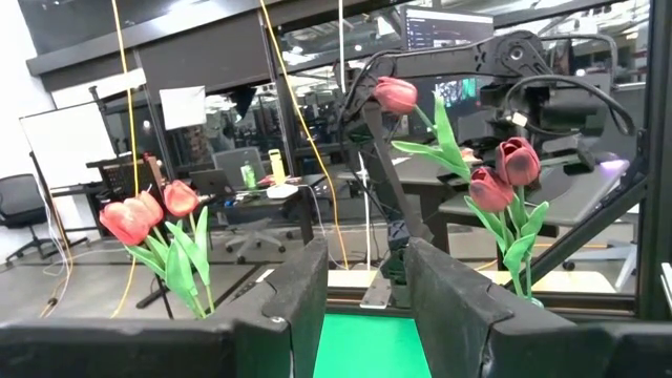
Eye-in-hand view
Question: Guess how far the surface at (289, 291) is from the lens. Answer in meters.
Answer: Its depth is about 0.068 m.

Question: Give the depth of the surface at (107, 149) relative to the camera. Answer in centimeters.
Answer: Roughly 356.5 cm from the viewpoint.

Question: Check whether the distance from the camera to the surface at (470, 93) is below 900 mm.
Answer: No

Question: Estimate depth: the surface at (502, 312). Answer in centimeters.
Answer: The surface at (502, 312) sits about 6.1 cm away.

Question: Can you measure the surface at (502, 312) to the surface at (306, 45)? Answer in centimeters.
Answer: Roughly 372.2 cm in a straight line.

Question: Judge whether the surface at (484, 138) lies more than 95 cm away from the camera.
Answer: No

